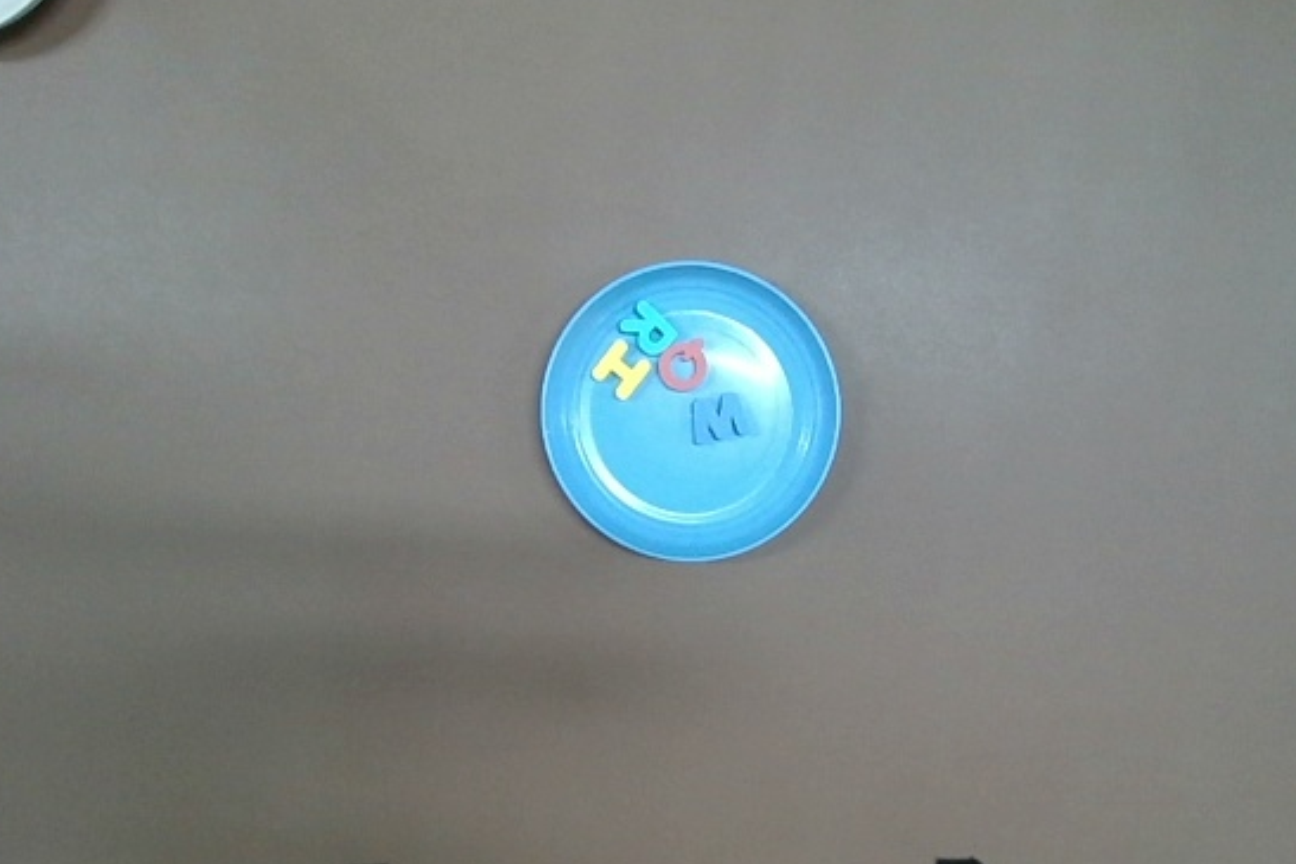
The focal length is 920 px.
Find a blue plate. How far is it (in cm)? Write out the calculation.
Location: (688, 382)
Edges: (543, 411), (839, 411)
Apparent span = 839 - 543 = 296 px
Actual span ≈ 19.6 cm
Depth = focal length × actual span / apparent span = 920 × 19.6 / 296 = 60.9 cm
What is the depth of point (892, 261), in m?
0.615
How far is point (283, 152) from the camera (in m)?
0.597
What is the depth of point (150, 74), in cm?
58.9
